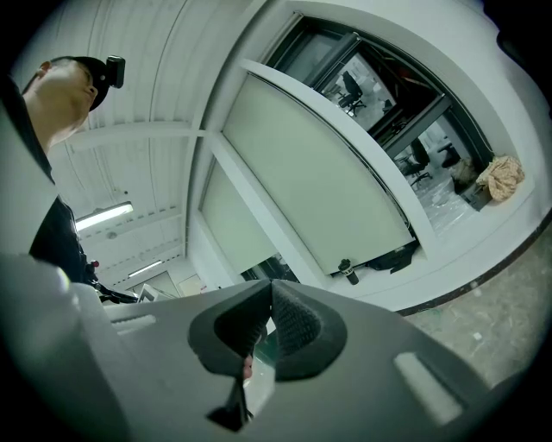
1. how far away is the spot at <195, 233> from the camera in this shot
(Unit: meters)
2.664
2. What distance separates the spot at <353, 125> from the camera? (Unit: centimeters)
50.8
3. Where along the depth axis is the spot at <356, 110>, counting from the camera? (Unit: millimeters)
2530
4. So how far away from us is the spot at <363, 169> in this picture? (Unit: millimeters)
654
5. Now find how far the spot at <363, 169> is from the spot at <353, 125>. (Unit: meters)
0.263
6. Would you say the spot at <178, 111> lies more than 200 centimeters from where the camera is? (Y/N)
N
